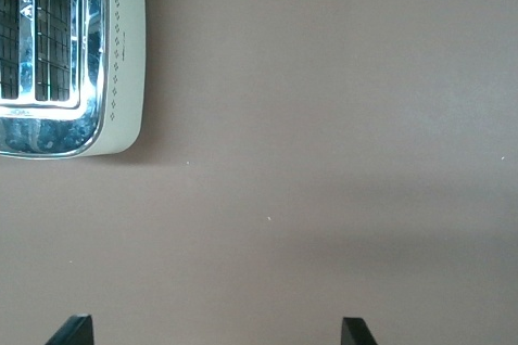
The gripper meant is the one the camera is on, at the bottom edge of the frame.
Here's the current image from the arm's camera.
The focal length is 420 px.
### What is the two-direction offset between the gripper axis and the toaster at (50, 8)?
7.6 inches to the left, then 8.8 inches up

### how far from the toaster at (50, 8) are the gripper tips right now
roughly 16.5 inches

